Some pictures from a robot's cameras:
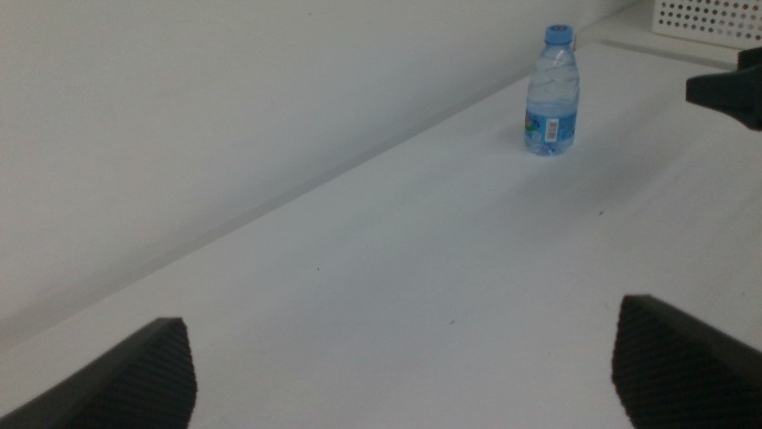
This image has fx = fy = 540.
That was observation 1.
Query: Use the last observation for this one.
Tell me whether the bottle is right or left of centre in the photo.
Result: Right.
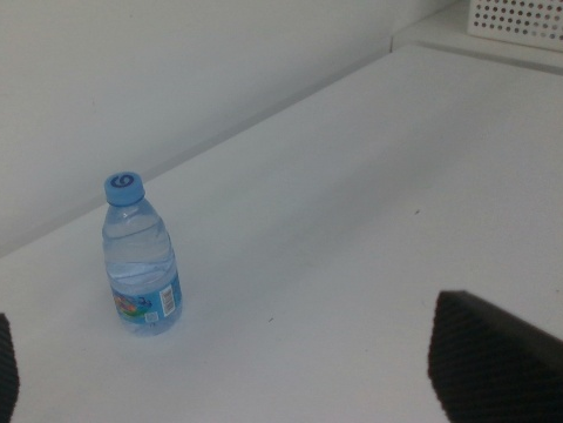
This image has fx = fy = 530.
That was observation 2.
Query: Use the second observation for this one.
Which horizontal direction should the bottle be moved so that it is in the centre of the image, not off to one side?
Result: Right.
